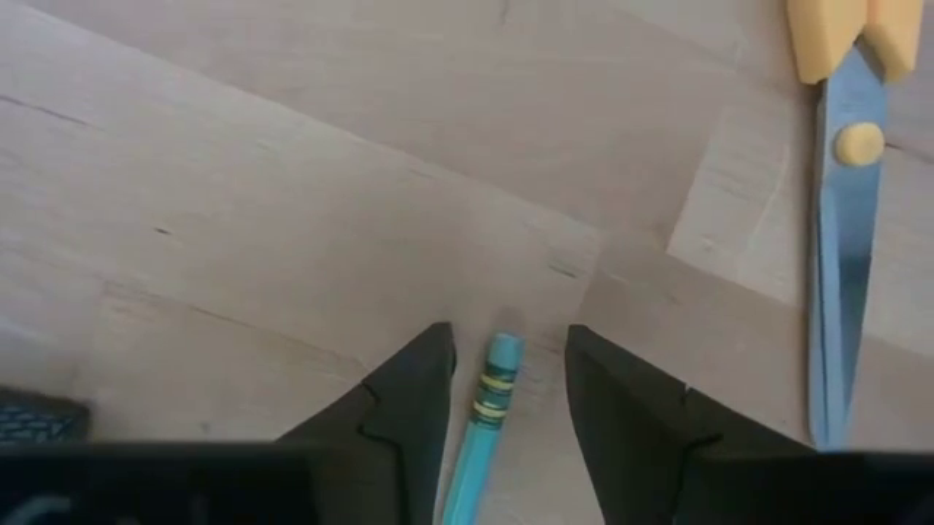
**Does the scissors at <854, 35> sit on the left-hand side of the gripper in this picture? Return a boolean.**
False

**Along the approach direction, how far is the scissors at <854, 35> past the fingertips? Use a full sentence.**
The scissors at <854, 35> lies ahead of the gripper tips, along the gripper axis, by 2.0 cm.

